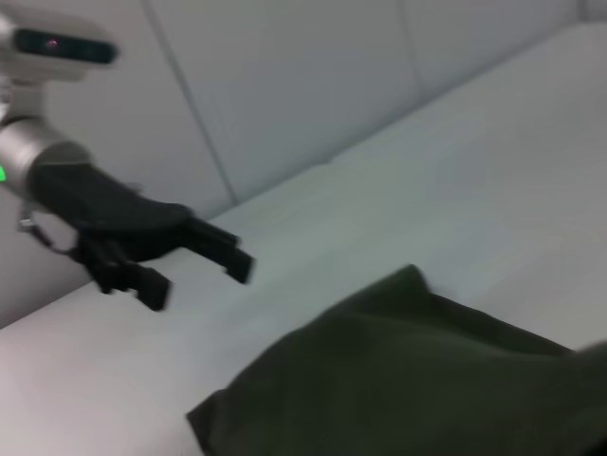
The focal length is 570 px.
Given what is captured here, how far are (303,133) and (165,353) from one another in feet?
1.45

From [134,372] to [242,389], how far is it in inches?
5.91

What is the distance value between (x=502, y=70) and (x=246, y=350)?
0.73 m

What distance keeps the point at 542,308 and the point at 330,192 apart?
15.33 inches

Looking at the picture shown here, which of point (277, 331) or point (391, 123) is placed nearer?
point (277, 331)

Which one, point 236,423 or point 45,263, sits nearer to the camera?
point 236,423

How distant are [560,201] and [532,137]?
0.18 meters

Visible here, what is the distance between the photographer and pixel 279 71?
845 mm

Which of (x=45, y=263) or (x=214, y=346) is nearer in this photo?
(x=214, y=346)

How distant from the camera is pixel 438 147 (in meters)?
0.80

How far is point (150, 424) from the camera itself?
0.48 metres

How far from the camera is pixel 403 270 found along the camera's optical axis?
0.56m

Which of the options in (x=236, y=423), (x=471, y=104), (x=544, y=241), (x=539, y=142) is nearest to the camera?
(x=236, y=423)

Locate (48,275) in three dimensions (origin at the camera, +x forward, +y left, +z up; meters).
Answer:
(0.783, 0.352, -0.060)

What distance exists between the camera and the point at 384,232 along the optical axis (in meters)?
0.64

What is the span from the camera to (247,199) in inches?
34.73

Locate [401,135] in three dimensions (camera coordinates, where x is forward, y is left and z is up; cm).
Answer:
(89.2, -14.3, 14.7)

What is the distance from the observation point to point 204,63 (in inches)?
31.23

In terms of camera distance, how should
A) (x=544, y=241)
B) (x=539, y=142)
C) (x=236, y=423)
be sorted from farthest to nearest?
(x=539, y=142), (x=544, y=241), (x=236, y=423)

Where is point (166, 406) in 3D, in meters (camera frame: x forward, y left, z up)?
(0.497, 0.123, -0.151)

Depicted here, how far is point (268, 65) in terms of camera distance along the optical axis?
835mm

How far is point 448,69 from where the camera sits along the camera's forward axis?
3.240 ft

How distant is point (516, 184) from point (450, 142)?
0.19 m
